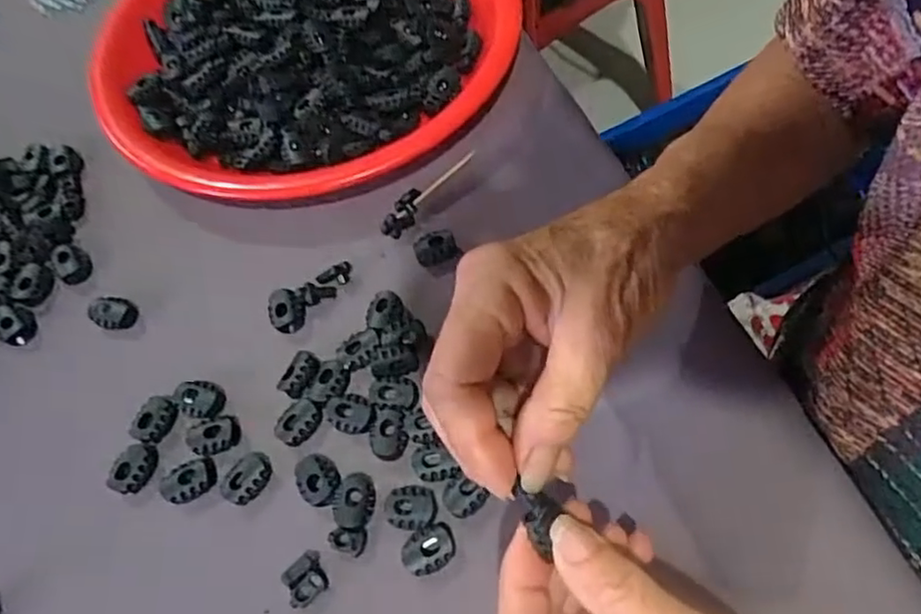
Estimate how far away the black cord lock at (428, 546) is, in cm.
27.6
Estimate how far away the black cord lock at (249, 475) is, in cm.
29.7
